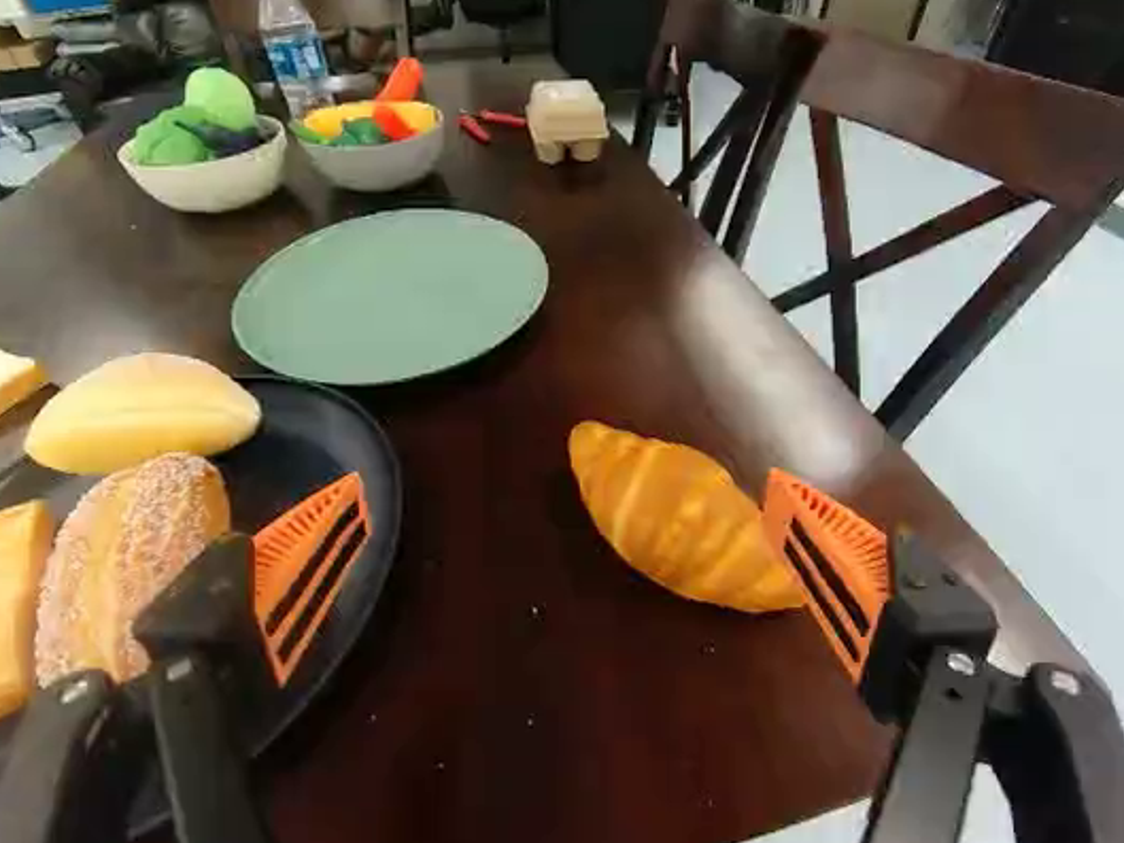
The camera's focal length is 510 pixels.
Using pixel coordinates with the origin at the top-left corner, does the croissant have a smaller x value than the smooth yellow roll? no
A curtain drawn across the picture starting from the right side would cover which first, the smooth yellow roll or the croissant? the croissant
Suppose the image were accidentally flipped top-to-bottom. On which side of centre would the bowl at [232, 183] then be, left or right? left
